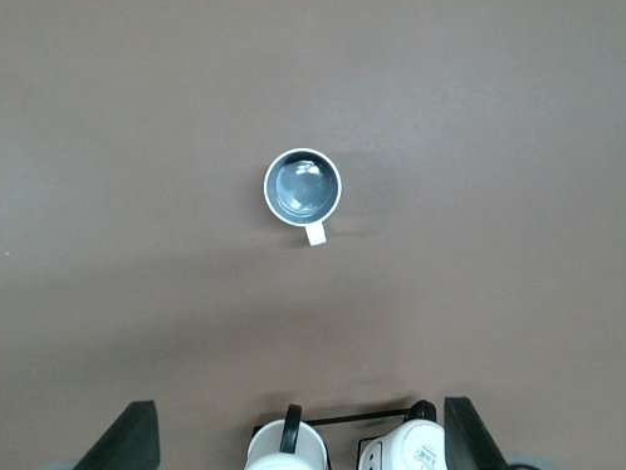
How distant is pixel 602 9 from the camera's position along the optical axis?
0.57m

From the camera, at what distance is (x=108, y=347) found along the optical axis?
0.64 m

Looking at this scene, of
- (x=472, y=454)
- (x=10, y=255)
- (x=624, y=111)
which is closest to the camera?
(x=472, y=454)

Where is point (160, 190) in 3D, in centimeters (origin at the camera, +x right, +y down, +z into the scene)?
(-19.0, -5.6, 61.3)

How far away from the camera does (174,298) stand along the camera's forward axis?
62.9cm

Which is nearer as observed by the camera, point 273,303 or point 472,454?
point 472,454

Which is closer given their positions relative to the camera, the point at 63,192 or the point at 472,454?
the point at 472,454

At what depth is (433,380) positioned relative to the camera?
63.3cm

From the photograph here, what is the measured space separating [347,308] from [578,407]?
0.34 m

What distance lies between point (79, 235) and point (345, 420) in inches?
16.35

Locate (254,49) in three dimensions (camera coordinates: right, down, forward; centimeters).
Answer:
(-7.1, -22.5, 59.0)

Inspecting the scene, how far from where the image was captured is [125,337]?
0.64 metres

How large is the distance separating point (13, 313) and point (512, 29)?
0.72 meters

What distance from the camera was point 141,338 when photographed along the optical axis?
0.64 metres

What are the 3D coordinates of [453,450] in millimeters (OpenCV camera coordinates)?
(40, 61, 135)

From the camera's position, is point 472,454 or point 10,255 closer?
point 472,454

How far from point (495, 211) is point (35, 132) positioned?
581mm

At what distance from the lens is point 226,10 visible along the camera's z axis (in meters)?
0.58

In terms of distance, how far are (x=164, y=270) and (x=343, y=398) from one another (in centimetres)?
28.6

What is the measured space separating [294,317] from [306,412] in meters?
0.13

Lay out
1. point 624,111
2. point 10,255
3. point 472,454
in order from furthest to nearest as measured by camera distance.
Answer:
point 10,255, point 624,111, point 472,454

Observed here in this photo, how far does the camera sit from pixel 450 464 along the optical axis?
0.14 m

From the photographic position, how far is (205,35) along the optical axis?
58.9 cm
